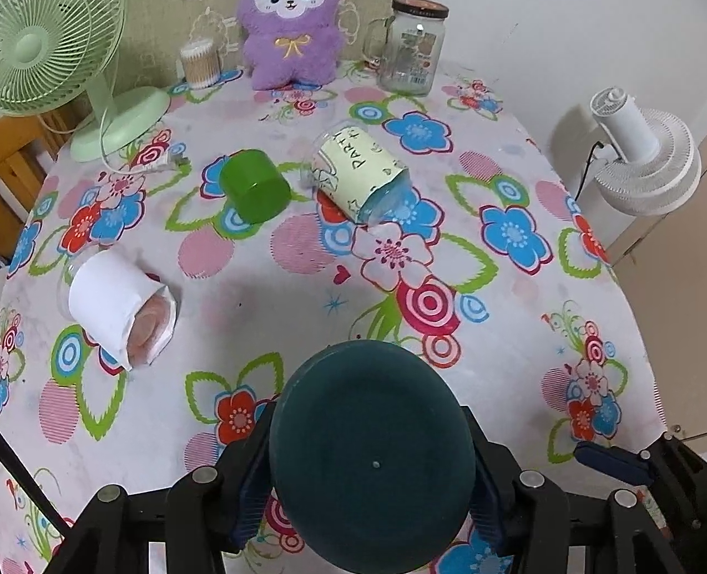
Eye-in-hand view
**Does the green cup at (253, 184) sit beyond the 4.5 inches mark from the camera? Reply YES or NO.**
YES

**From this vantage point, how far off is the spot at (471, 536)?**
The estimated depth of the spot at (471, 536) from the camera is 6.9 inches.

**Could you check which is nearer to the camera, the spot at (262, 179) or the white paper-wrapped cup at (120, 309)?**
Comparing the spot at (262, 179) and the white paper-wrapped cup at (120, 309), the smaller distance from the camera belongs to the white paper-wrapped cup at (120, 309).

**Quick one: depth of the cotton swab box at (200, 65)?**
The camera sees the cotton swab box at (200, 65) at a depth of 15.3 inches.

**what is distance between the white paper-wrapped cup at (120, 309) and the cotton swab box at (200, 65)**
The distance from the white paper-wrapped cup at (120, 309) to the cotton swab box at (200, 65) is 16.2 inches.

